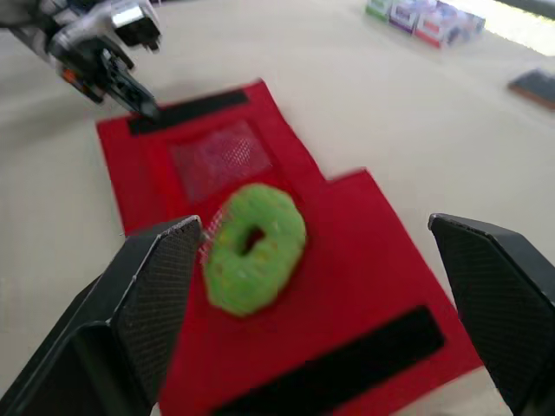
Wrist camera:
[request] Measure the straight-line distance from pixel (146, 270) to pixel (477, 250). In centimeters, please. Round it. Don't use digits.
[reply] Seven centimetres.
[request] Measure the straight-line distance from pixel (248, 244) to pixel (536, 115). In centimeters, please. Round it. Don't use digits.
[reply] Forty-one centimetres.
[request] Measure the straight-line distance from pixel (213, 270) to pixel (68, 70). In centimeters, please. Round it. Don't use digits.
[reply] Twenty-five centimetres.
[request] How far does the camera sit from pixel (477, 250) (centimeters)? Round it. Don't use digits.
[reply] Eight centimetres.
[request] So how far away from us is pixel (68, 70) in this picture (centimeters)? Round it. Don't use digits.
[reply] Thirty-two centimetres.
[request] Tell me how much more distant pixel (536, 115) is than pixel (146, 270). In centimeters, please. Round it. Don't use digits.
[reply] Thirty-five centimetres.
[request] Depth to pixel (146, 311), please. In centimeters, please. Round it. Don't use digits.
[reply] Seven centimetres.
